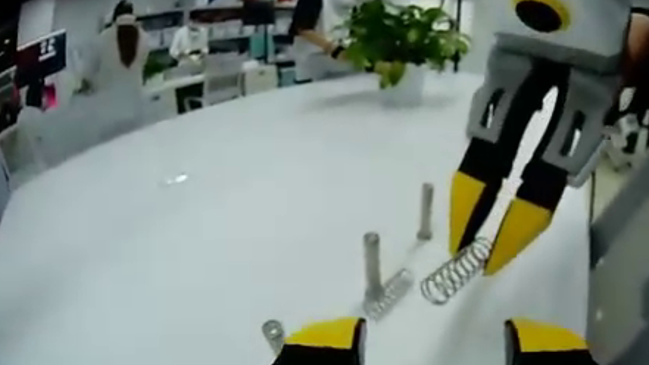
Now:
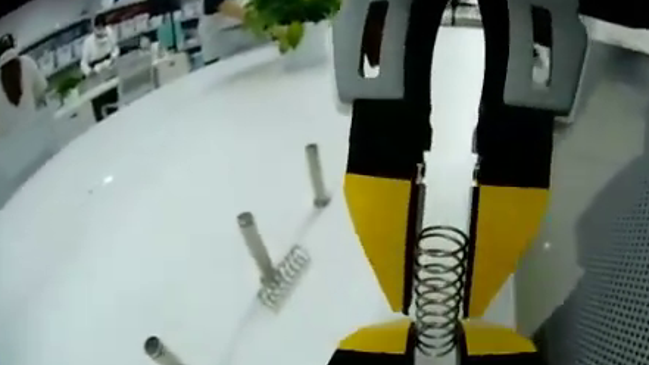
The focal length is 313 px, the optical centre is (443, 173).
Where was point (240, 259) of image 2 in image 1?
[343, 271]
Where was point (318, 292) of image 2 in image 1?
[418, 311]
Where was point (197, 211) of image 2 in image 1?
[299, 220]
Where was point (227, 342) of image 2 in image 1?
hidden
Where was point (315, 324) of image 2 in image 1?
[413, 337]
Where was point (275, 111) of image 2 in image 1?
[376, 143]
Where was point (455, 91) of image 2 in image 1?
hidden
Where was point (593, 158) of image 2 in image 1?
out of view
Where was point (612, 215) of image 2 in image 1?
out of view
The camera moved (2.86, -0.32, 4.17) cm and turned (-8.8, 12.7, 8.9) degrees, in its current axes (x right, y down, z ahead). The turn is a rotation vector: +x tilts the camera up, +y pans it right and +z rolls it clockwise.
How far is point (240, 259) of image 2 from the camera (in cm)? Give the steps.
Same point in image 1: (343, 271)
Lens distortion: too large to triangulate
Depth ≈ 20.4 cm
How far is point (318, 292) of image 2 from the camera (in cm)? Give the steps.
Same point in image 1: (418, 311)
Lens distortion: too large to triangulate
Depth ≈ 19.0 cm
